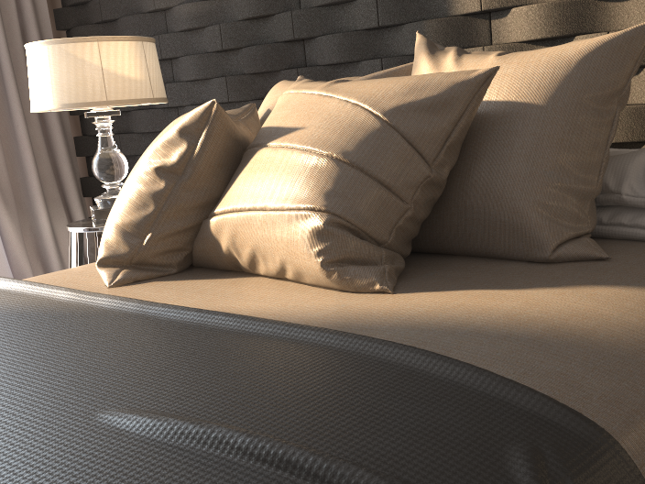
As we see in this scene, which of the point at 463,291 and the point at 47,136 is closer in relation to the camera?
the point at 463,291

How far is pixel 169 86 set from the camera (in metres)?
3.49

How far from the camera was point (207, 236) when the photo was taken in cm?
178

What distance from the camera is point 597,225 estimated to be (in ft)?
5.75

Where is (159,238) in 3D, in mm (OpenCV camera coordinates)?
(-350, -6, 1806)

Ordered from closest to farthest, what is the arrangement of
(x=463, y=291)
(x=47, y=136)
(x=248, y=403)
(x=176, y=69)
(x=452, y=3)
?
(x=248, y=403) < (x=463, y=291) < (x=452, y=3) < (x=176, y=69) < (x=47, y=136)

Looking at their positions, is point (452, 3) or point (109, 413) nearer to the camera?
point (109, 413)

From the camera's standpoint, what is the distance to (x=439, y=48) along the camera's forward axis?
202 centimetres

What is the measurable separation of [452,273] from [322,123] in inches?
15.5

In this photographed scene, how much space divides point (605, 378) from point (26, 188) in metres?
3.40

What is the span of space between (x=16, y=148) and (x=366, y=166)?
2.82 metres

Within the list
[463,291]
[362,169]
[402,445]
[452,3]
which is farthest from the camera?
[452,3]

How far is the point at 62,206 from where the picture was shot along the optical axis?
13.3 ft

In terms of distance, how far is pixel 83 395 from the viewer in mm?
1041

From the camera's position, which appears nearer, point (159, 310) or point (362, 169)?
point (159, 310)

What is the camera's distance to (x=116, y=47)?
9.20 ft

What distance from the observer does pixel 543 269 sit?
151 cm

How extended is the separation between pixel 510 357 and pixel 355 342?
22 cm

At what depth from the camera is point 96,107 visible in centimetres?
299

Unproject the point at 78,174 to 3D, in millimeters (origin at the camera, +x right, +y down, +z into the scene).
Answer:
(-1192, -330, 4139)

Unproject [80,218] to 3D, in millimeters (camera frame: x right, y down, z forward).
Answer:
(-1166, -111, 4073)

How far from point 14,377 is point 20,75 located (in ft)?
10.2

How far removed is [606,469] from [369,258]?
74 centimetres
